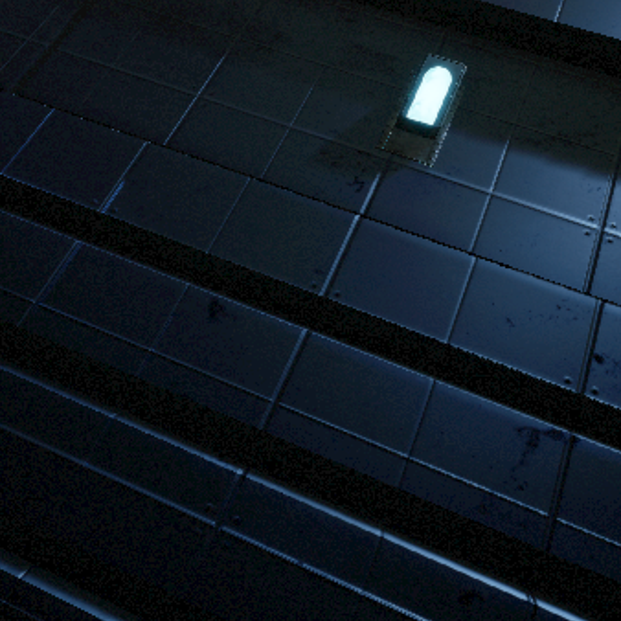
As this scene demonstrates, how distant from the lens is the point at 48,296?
3299 millimetres

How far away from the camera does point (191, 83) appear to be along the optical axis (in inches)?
190

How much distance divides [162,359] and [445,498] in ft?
5.45

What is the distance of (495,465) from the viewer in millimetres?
3184

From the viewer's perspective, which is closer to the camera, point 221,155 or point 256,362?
point 256,362

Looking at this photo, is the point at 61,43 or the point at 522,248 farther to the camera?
the point at 61,43

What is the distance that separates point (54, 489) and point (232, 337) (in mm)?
1291

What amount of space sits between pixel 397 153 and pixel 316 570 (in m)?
3.10

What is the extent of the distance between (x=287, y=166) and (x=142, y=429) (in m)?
2.32

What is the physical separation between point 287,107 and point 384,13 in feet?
4.70

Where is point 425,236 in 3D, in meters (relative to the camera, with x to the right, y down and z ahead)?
(0.73, -0.45, 4.30)

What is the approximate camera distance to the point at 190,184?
13.0 feet

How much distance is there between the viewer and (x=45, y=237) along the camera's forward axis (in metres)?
3.53

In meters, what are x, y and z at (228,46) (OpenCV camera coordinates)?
(-0.70, -2.06, 5.11)

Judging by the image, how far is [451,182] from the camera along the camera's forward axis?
4611mm

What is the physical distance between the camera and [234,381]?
3.20 meters

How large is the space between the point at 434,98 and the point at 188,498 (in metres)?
3.53

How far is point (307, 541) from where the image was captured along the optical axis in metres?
2.78

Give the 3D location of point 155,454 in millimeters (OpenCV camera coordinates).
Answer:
(-800, 745, 2878)

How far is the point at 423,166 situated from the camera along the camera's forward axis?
15.3ft

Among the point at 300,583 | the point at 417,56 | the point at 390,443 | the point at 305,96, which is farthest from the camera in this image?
the point at 417,56

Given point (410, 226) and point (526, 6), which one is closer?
point (410, 226)

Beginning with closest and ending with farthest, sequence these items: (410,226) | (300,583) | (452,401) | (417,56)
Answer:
1. (300,583)
2. (452,401)
3. (410,226)
4. (417,56)
